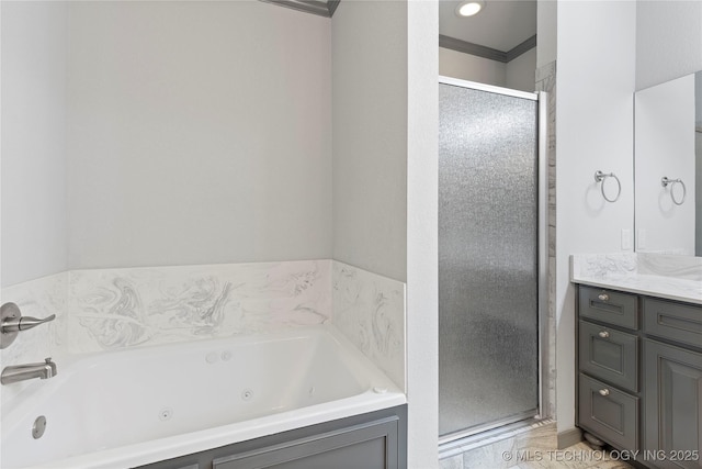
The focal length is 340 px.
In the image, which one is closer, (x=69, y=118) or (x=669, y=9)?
(x=69, y=118)

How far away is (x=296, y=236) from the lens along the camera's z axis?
6.50 ft

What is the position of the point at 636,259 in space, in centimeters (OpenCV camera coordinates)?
(185, 16, 218)

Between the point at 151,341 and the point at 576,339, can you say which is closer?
the point at 151,341

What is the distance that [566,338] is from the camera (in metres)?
1.99

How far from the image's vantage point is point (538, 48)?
210 centimetres

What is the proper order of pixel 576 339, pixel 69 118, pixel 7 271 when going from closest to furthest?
pixel 7 271, pixel 69 118, pixel 576 339

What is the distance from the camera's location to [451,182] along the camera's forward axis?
5.71ft

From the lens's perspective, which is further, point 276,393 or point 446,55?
point 446,55

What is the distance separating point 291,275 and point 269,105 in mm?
970

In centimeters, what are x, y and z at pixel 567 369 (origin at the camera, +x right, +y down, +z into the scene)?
(128, 80, 199)

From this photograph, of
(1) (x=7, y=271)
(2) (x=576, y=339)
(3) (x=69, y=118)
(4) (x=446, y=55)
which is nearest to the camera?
(1) (x=7, y=271)

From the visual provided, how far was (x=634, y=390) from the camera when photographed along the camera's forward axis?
172cm

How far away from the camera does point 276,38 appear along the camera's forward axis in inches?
75.8

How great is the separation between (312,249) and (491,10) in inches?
81.4

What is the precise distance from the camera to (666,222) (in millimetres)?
2076

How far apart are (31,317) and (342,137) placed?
1485 millimetres

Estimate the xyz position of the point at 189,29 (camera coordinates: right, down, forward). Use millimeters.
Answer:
(-838, -1062, 1747)

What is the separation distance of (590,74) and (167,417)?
3.00 m

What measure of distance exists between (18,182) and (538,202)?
7.73 feet

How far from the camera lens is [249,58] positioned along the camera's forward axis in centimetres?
187

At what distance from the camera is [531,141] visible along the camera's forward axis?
6.35 ft

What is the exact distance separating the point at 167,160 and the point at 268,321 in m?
1.00
